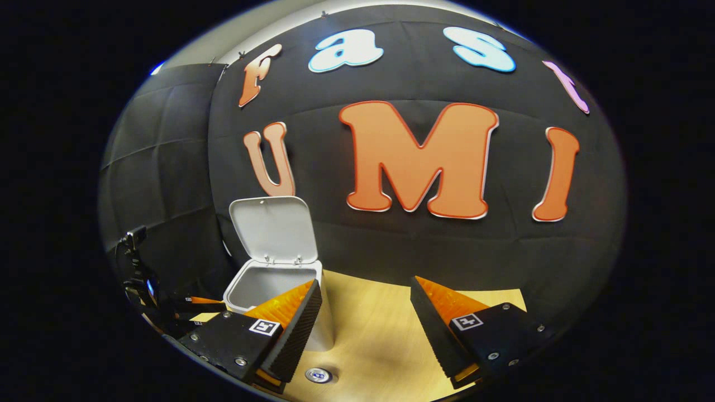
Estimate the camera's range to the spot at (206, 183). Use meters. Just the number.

0.721

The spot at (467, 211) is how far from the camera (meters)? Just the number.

0.434

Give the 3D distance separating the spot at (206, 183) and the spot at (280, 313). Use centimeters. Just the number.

103.9

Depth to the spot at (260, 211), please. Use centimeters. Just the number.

38.8

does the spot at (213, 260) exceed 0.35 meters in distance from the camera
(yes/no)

yes

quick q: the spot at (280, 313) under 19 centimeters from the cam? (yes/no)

yes

